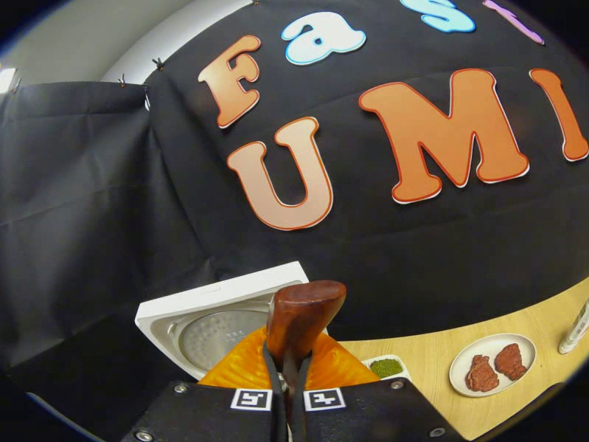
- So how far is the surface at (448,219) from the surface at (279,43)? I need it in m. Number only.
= 0.742
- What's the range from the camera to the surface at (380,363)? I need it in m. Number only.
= 0.430
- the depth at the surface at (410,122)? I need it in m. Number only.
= 0.441
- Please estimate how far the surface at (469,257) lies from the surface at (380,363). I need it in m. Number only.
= 0.360
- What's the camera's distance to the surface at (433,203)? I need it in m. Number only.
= 0.478
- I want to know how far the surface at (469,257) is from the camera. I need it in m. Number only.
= 0.462
